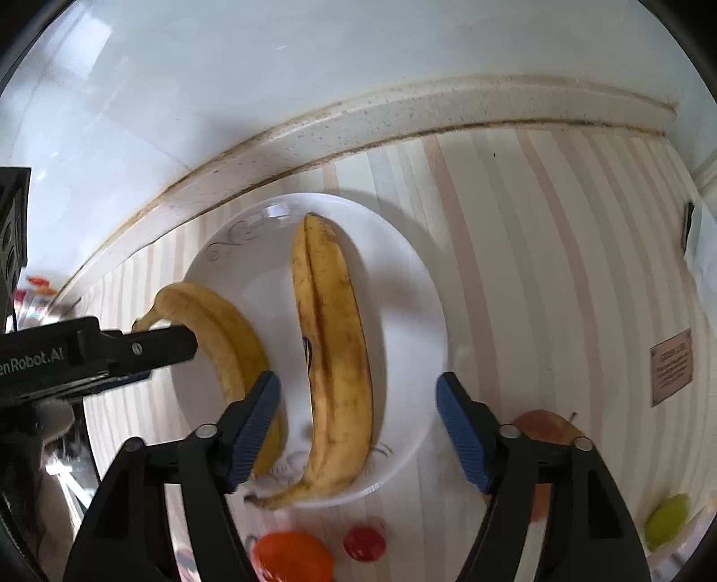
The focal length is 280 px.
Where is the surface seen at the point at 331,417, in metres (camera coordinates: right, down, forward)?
(-0.010, 0.054, 0.127)

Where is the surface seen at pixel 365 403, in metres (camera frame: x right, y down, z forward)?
(0.006, 0.049, 0.133)

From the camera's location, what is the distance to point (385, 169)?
18.5cm

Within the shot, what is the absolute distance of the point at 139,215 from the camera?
0.217 meters

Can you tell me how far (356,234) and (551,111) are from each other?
0.664 feet

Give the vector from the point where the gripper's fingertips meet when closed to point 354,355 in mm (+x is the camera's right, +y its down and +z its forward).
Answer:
(0, -12, 8)

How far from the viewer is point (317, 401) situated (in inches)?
5.14

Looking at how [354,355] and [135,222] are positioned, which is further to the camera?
[135,222]

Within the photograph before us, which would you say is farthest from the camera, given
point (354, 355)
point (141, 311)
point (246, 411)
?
point (141, 311)

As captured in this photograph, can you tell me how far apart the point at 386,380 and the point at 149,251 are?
0.980 feet

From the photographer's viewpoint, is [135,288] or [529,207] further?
[135,288]

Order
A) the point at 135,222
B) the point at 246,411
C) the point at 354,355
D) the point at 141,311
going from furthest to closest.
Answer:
the point at 141,311 > the point at 135,222 > the point at 354,355 > the point at 246,411

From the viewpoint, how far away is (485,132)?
167 mm

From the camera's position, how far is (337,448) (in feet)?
0.409

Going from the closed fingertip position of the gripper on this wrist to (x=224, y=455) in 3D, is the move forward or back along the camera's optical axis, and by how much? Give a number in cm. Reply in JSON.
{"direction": "back", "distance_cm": 6.1}

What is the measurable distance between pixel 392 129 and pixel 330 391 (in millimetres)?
185

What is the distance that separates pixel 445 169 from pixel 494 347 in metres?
0.125

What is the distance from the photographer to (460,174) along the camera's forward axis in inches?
6.66

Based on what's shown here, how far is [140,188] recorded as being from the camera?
0.616ft

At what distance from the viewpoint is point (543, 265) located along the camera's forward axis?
0.147 meters

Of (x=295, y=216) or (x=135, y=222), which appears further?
(x=135, y=222)

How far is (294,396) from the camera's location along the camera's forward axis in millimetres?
176

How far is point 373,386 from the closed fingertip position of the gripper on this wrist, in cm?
2.9

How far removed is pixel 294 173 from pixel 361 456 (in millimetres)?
209

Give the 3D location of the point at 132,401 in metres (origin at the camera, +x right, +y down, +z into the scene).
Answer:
(-0.264, 0.114, 0.240)

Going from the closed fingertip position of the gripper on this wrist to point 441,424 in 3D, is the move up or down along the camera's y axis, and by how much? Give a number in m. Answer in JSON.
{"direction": "down", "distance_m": 0.036}

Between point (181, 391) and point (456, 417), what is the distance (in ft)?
0.636
